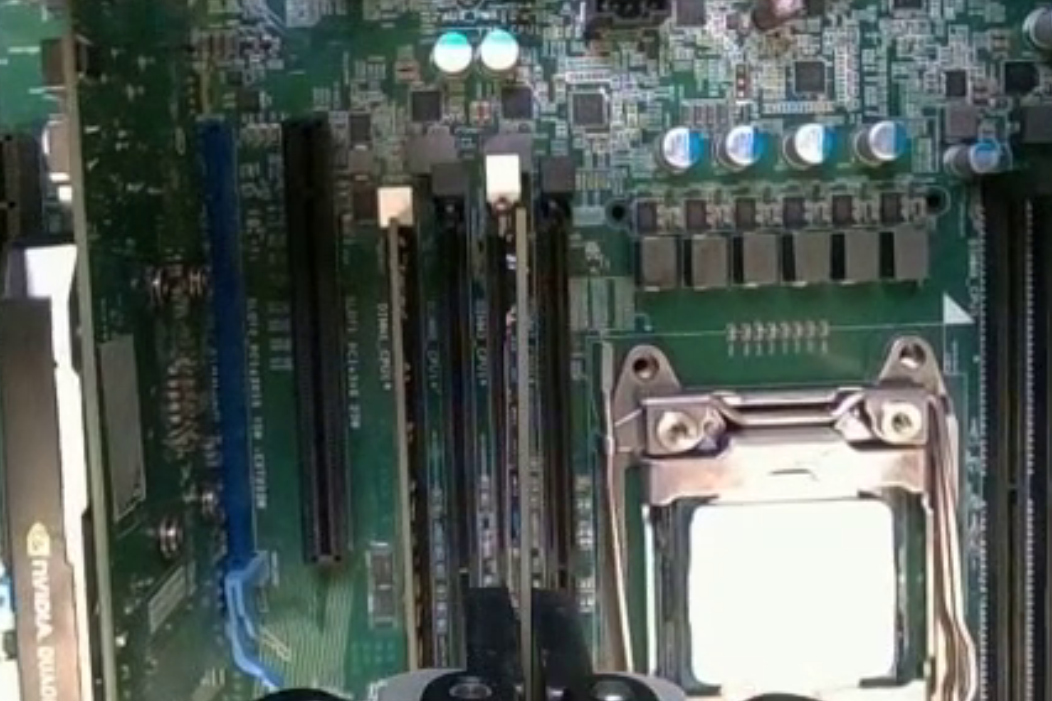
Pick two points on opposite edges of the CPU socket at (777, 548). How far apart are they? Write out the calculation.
Real span: about 6.6 cm
Edge pixels: (647, 553), (958, 542)
Apparent span = sqrt((958 - 647)^2 + (553 - 542)^2) = 311 px
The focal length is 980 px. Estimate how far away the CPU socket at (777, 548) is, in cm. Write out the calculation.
Distance from the camera = focal length * real span / apparent span = 980 * 6.6 / 311 = 20.8 cm
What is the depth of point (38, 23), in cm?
20.0
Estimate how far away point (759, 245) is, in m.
0.20
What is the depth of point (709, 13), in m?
0.20
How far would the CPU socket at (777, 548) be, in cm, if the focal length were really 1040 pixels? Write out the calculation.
Distance from the camera = focal length * real span / apparent span = 1040 * 6.6 / 311 = 22.1 cm
